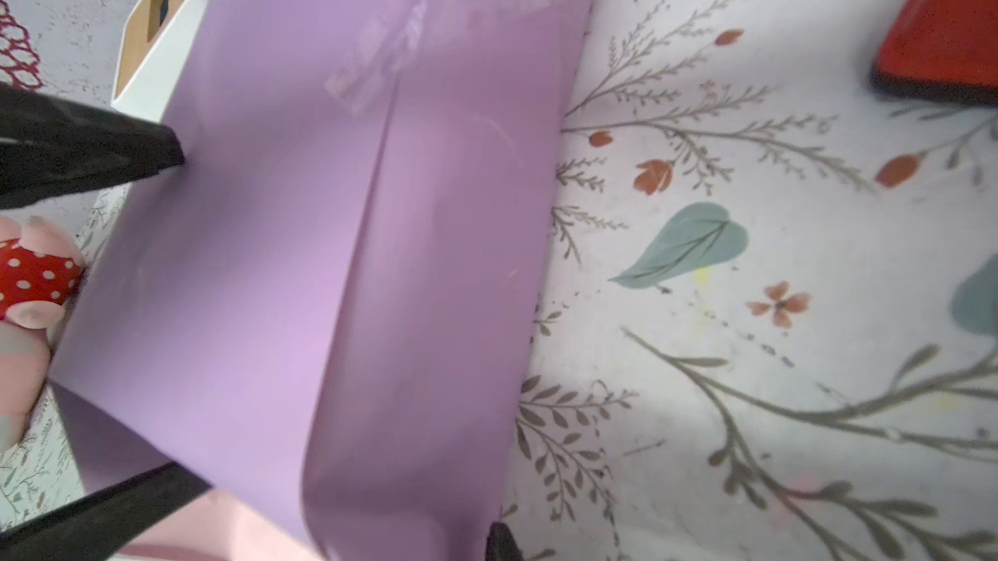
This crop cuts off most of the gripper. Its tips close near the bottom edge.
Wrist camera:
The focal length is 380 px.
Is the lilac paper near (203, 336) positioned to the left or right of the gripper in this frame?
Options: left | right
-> left
